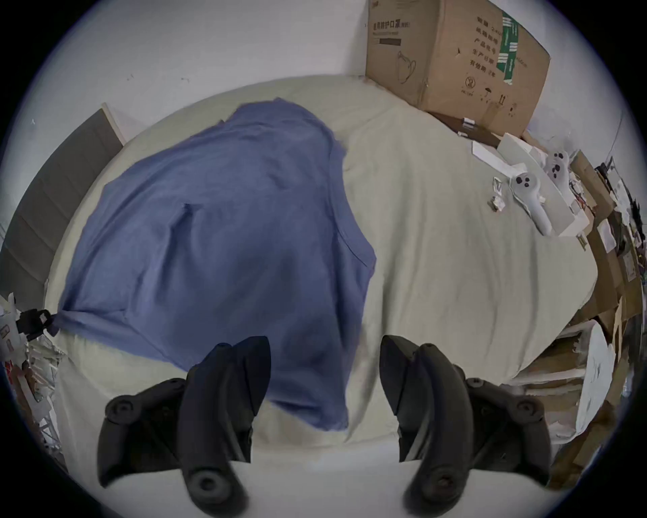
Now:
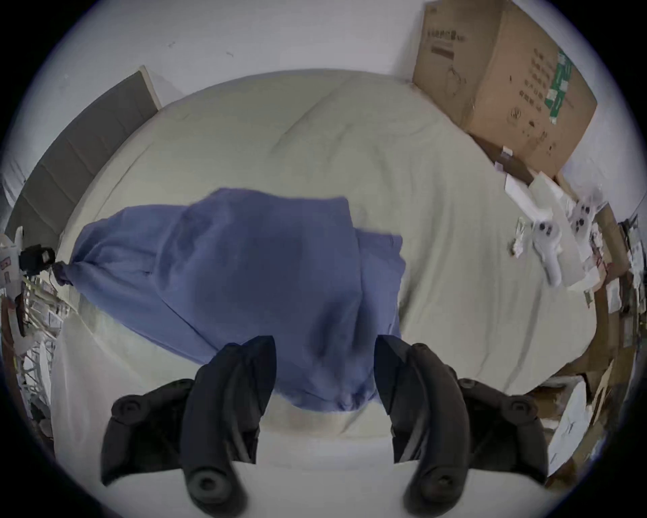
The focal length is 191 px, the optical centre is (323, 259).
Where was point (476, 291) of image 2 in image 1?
[466, 252]
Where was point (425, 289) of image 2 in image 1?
[411, 259]
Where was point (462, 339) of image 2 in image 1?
[464, 302]
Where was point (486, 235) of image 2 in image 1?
[462, 197]
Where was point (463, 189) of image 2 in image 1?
[430, 160]
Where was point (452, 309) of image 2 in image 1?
[444, 274]
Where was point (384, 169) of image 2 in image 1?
[346, 155]
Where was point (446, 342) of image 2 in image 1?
[447, 309]
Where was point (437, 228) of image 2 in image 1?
[410, 198]
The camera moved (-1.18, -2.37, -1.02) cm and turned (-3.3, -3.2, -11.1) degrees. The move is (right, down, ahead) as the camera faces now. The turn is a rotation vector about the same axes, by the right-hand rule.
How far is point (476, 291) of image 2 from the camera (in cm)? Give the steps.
Match in image 1: (466, 252)
Lens distortion: too large to triangulate
Estimated depth: about 17.3 cm
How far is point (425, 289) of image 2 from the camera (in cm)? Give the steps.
Match in image 1: (411, 259)
Lens distortion: too large to triangulate
Estimated depth: about 17.4 cm
